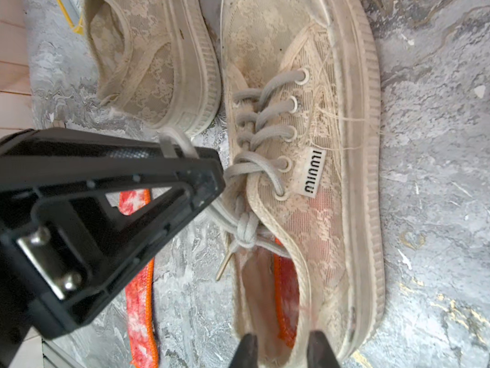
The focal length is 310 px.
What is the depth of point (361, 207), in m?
0.181
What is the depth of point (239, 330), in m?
0.175
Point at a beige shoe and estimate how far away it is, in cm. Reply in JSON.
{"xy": [298, 209], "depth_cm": 15.9}
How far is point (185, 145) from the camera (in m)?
0.138
